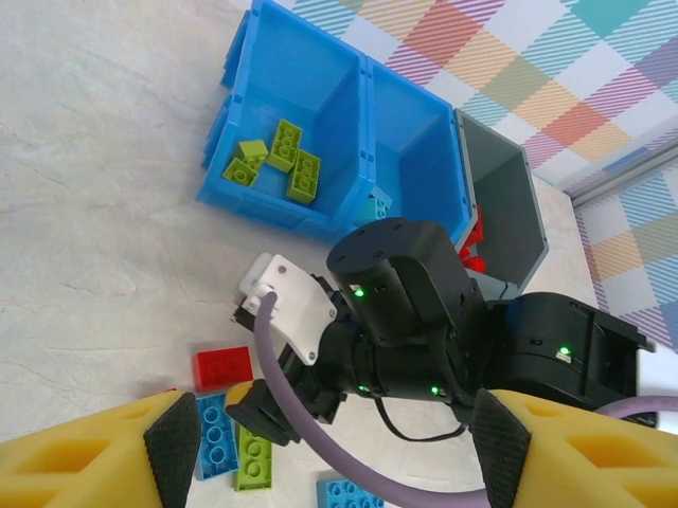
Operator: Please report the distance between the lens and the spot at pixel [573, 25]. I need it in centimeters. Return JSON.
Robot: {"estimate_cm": 63.3}
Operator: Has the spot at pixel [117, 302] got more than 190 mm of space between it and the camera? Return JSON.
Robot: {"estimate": true}
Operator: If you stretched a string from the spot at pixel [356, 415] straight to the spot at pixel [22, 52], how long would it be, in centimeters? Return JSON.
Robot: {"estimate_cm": 50.3}
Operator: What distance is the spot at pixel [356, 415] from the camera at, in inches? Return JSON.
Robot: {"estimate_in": 17.6}
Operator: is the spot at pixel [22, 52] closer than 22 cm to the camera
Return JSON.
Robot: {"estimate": false}
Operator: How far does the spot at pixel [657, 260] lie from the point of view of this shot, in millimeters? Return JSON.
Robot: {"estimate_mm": 822}
